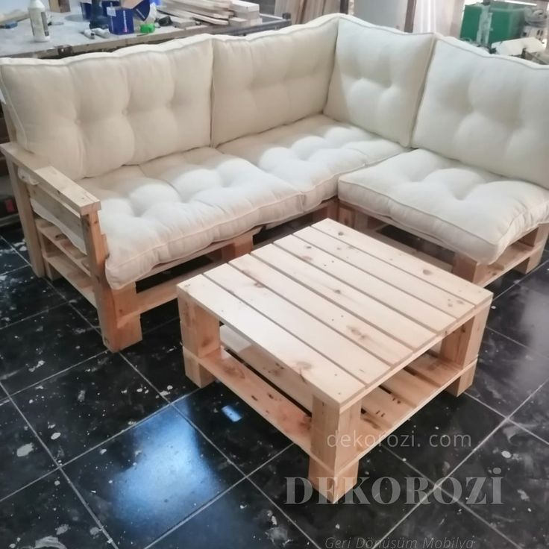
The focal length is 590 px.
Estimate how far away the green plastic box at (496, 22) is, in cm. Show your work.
Edges: (461, 23), (524, 23)
Physical span ≈ 30.5 cm
Apparent span = 524 − 461 = 63 px
Depth = focal length × physical span ÷ apparent span = 590 × 30.5 ÷ 63 = 285.6 cm
